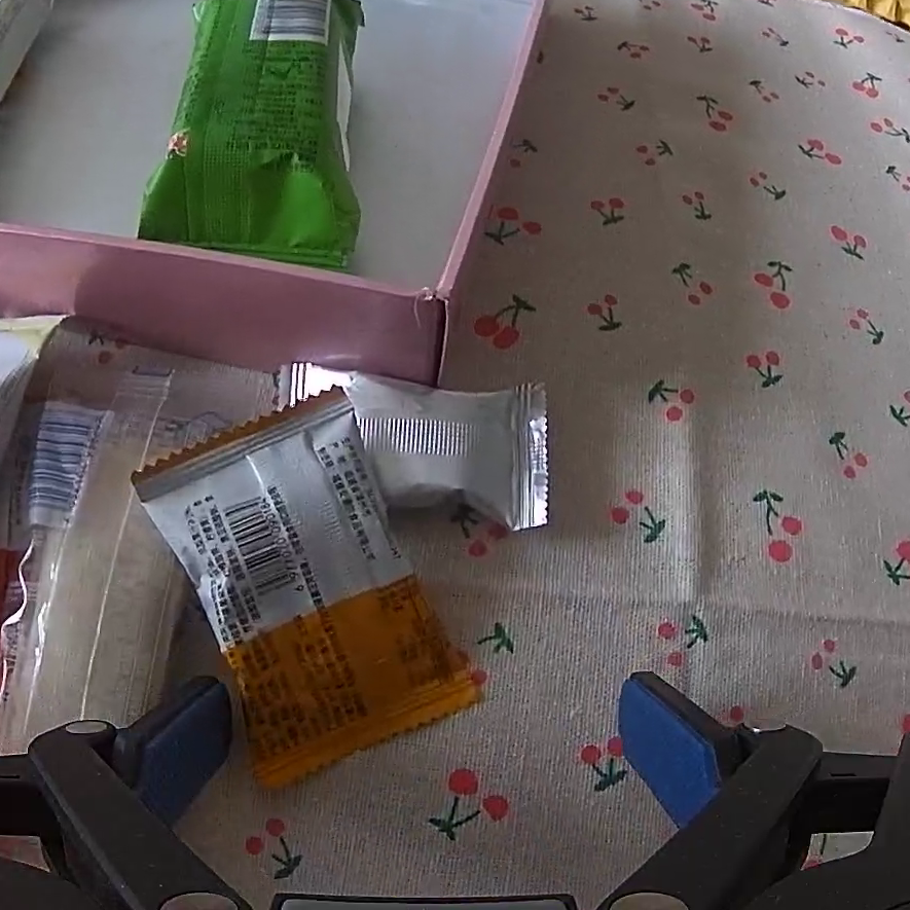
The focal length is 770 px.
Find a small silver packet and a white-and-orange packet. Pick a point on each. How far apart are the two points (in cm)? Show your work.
Small silver packet: at (456, 452), depth ≈ 16.8 cm
White-and-orange packet: at (301, 576), depth ≈ 15.2 cm
Difference in the image plane ≈ 4.0 cm
Depth difference = 16.8 - 15.2 = 1.6 cm
Total distance = √(difference in the image plane² + depth difference²) = √(4.0² + 1.6²) = 4.3 cm
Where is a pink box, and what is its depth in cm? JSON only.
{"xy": [96, 267], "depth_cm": 16.0}
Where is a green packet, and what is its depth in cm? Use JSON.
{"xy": [260, 113], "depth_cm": 16.8}
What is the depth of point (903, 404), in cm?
19.1
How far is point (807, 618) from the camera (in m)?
0.168
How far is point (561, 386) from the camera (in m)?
0.192
